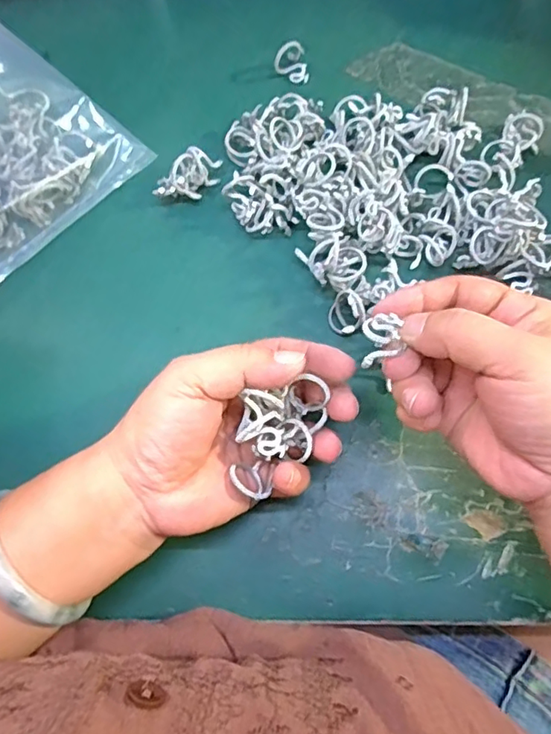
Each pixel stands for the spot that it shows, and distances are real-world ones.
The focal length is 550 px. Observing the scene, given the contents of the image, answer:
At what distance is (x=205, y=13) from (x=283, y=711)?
0.441 m

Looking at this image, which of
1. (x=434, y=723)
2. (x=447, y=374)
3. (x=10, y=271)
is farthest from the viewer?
(x=10, y=271)

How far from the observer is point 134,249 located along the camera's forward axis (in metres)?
0.346

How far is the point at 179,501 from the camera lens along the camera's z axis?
241 millimetres

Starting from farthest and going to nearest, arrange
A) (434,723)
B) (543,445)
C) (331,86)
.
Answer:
(331,86) → (543,445) → (434,723)

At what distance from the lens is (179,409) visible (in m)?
0.228

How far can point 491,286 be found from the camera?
9.54 inches

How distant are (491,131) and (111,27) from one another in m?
0.283

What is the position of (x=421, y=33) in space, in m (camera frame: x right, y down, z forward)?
(0.104, -0.237, 0.389)

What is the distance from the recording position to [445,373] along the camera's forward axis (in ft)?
0.839

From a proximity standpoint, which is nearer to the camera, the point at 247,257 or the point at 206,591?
the point at 206,591

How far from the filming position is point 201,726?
17.2cm

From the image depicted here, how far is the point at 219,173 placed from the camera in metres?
0.355

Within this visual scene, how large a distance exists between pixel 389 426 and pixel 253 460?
0.083 m

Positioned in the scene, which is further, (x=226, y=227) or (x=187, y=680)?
(x=226, y=227)

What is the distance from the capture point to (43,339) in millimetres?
331

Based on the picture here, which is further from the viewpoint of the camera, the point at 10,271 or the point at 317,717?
the point at 10,271

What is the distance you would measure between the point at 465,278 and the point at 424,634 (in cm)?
28.5

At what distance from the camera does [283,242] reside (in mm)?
343

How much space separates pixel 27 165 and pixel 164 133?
0.297 ft

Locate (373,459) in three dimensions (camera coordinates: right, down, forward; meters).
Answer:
(0.054, 0.051, 0.302)

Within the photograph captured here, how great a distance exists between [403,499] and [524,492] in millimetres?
80

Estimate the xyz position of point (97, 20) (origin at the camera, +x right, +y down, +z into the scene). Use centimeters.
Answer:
(-13.2, -25.7, 40.6)
